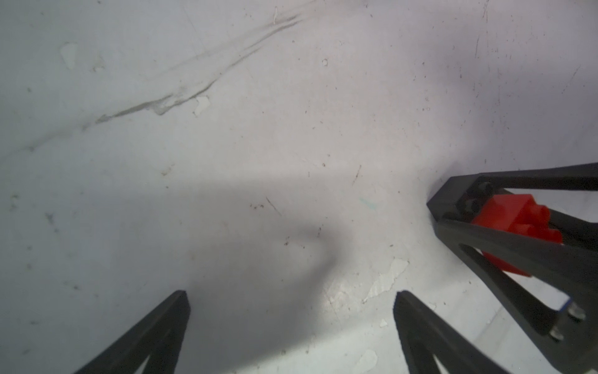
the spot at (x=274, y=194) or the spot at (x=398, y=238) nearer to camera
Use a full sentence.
Measured from the camera, the closer of the spot at (x=274, y=194) and the spot at (x=398, y=238) is the spot at (x=274, y=194).
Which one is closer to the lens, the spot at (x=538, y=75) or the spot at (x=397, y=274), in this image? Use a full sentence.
Looking at the spot at (x=538, y=75) and the spot at (x=397, y=274), the camera sits closer to the spot at (x=397, y=274).
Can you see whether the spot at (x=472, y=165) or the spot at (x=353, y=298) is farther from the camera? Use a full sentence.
Of the spot at (x=472, y=165) and the spot at (x=353, y=298), the one farther from the camera is the spot at (x=472, y=165).
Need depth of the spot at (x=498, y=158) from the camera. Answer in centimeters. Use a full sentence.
The distance between the lens and the spot at (x=498, y=158) is 17.1 cm.
